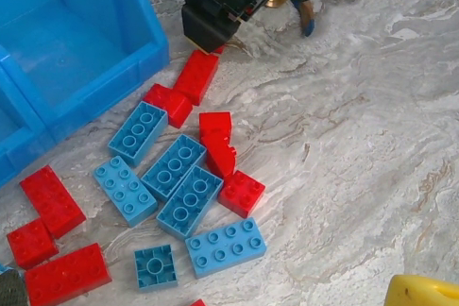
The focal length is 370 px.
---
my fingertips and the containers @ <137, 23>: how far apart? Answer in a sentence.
Right now, the containers @ <137, 23> are 13.8 in from the gripper tips.

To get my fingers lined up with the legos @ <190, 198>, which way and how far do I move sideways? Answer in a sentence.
The horizontal offset in the image from the tool tip to the legos @ <190, 198> is 0.4 in left.

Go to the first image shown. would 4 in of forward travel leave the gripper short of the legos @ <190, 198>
yes

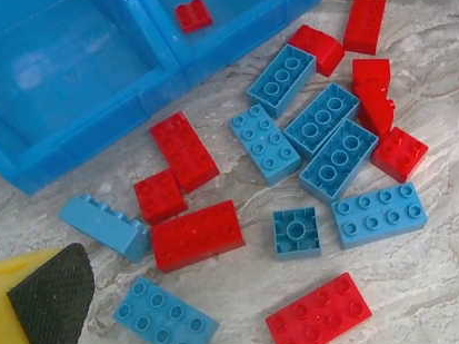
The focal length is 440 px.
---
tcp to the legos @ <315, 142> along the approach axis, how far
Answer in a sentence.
Depth-wise, along the approach, the legos @ <315, 142> lies in front of the fingers by 9.5 in.

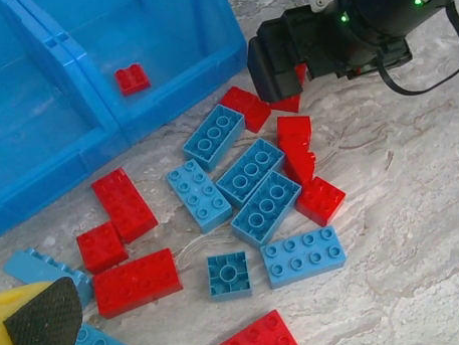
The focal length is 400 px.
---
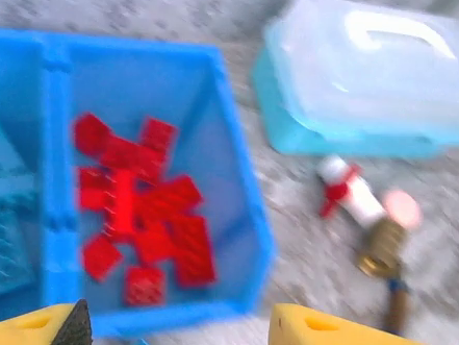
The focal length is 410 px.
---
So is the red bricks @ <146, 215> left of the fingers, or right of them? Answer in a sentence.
To center on the red bricks @ <146, 215>, the arm must translate left.

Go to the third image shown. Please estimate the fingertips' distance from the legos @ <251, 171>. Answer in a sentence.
From the fingertips, the distance to the legos @ <251, 171> comes to 10.9 in.

